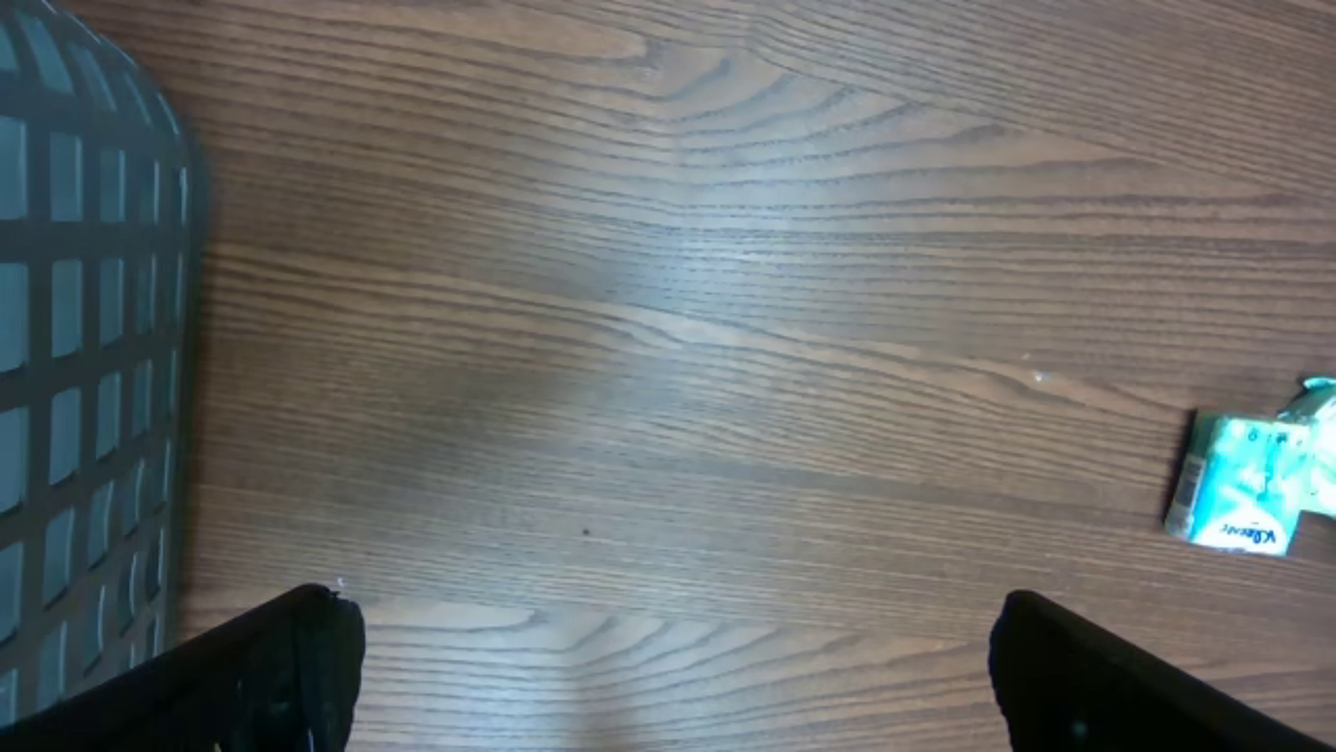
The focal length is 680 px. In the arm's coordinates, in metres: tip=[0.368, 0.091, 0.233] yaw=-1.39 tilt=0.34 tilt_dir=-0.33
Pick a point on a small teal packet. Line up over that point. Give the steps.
Small teal packet: at (1245, 489)
Where the gripper would land: (584, 366)
Gap right in the picture ~ 0.360 m
Gap up in the picture ~ -0.069 m
Picture right, in the arm's axes = (cos(yaw), sin(yaw)) = (cos(-1.39), sin(-1.39)) = (0.180, -0.984)
Picture up, in the arm's axes = (-sin(yaw), cos(yaw)) = (0.984, 0.180)
Move = gap right * picture right + gap up * picture up = 0.360 * (0.180, -0.984) + (-0.069) * (0.984, 0.180) = (-0.003, -0.367) m
New position = tip + move = (0.368, 0.091) + (-0.003, -0.367) = (0.365, -0.276) m
Length of the move = sqrt((-0.003)**2 + (-0.367)**2) = 0.367 m
Already lined up (within 0.02 m)? 0.367 >= 0.02, so no
